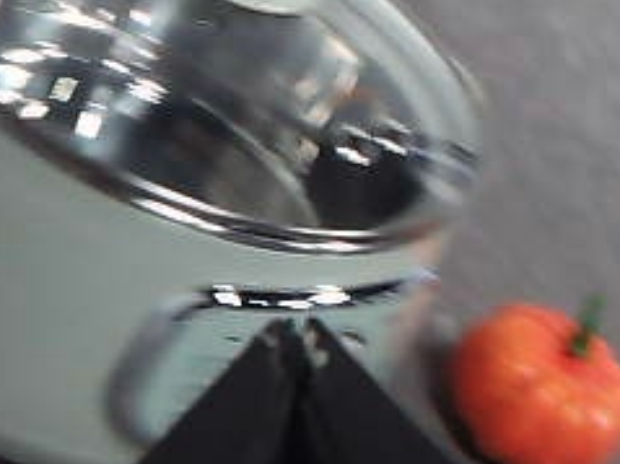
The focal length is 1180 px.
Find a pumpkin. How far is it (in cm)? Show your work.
Position in the image: (543, 387)
Opposite edges: (471, 324), (610, 463)
Apparent size = √((610 - 471)² + (463 - 324)²) = 197 px
Actual size ≈ 8.5 cm
Distance from the camera = focal length × actual size / apparent size = 1180 × 8.5 / 197 = 50.9 cm
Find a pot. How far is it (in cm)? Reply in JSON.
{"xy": [68, 200], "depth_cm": 34.5}
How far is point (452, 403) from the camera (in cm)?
55.1
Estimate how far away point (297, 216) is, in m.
0.50
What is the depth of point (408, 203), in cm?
42.8
